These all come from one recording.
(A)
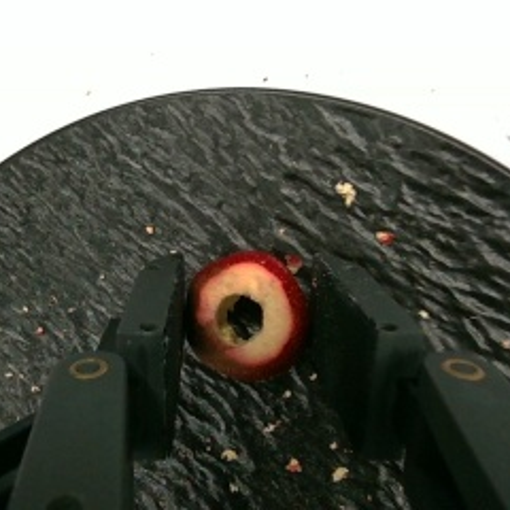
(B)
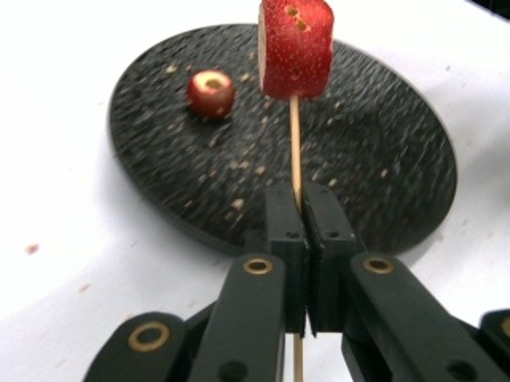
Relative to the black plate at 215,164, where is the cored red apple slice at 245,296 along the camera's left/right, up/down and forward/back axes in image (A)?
5 mm right, then 31 mm down, then 34 mm back
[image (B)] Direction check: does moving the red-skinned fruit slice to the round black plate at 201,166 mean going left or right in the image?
left
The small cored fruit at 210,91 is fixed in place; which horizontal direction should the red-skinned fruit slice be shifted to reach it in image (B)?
left
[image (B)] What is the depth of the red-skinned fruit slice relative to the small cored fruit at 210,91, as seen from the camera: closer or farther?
closer
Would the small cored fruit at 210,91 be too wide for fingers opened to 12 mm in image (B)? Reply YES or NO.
YES
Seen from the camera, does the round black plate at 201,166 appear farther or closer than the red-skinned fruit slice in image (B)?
farther
